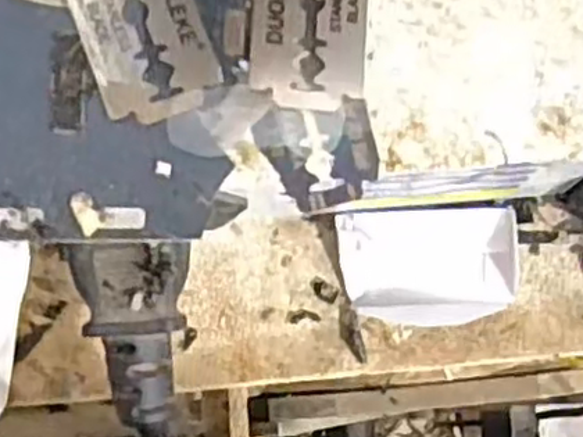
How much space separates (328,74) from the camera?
173 mm

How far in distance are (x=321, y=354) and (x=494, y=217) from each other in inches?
2.39

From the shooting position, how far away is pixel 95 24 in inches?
6.98

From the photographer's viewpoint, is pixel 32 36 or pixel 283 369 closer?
pixel 32 36

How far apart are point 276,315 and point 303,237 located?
2.3cm

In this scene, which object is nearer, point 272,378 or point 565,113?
point 565,113

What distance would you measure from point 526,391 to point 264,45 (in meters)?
0.169

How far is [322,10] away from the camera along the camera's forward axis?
175 millimetres

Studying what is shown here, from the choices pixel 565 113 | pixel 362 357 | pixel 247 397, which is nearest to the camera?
pixel 565 113

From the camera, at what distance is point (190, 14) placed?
0.176 meters

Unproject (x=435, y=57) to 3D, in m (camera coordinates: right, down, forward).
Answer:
(0.028, -0.032, 0.174)

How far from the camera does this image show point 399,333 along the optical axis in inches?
9.59

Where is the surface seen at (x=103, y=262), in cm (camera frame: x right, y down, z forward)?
(-3.9, 1.0, 19.5)

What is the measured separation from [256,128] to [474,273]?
3.64 inches

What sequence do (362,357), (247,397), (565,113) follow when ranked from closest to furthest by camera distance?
(565,113) < (362,357) < (247,397)

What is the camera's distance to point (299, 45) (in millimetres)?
174

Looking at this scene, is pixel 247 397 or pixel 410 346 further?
pixel 247 397

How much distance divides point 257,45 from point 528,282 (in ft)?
0.370

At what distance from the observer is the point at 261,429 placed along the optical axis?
1.016ft

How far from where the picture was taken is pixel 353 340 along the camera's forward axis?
243 mm

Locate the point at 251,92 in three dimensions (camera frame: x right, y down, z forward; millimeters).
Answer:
(-7, -24, 173)

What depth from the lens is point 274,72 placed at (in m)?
0.173
